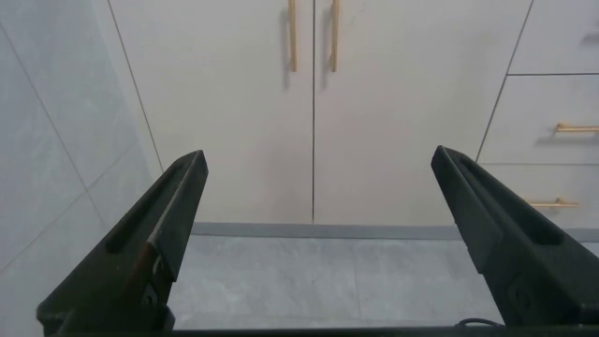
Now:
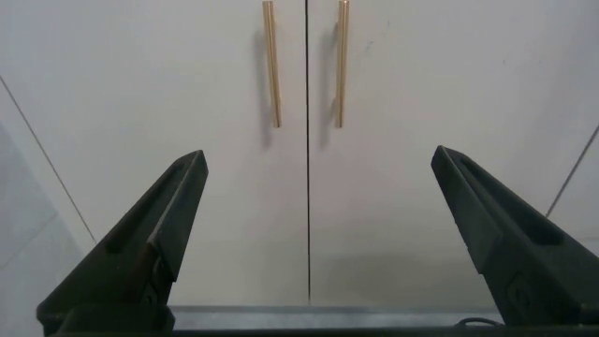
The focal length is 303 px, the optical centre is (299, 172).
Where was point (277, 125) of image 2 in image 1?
[293, 70]
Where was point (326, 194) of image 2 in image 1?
[325, 124]
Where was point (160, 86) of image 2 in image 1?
[222, 44]
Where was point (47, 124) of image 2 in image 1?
[145, 69]
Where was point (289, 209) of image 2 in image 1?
[300, 136]
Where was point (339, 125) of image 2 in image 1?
[334, 71]
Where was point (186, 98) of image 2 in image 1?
[237, 52]
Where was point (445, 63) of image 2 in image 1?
[399, 30]
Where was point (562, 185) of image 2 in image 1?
[488, 121]
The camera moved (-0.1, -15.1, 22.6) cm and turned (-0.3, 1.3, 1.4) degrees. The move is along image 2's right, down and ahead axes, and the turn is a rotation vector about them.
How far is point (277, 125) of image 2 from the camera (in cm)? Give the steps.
Same point in image 1: (293, 70)
Lens distortion: small
With the camera's turn undone = (293, 70) rotated by (0.3, -1.3, -1.4) degrees = (284, 68)
Shift in y = 68 − 125 = -57 px
Pixels from centre = 68 − 172 = -104 px
Depth = (focal length × move down − pixels from centre × move ahead) ÷ shift = (303 × (-15.1) − (-104) × 22.6) ÷ (-57) = (-4575.3 − (-2350.4)) ÷ (-57) = -2224.9 ÷ (-57) = 39.0 cm
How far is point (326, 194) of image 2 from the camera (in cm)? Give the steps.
Same point in image 1: (325, 124)
Lens distortion: small
With the camera's turn undone = (325, 124) rotated by (0.3, -1.3, -1.4) degrees = (317, 122)
Shift in y = 122 − 194 = -72 px
Pixels from centre = 122 − 172 = -50 px
Depth = (focal length × move down − pixels from centre × move ahead) ÷ shift = (303 × (-15.1) − (-50) × 22.6) ÷ (-72) = (-4575.3 − (-1130)) ÷ (-72) = -3445.3 ÷ (-72) = 47.9 cm
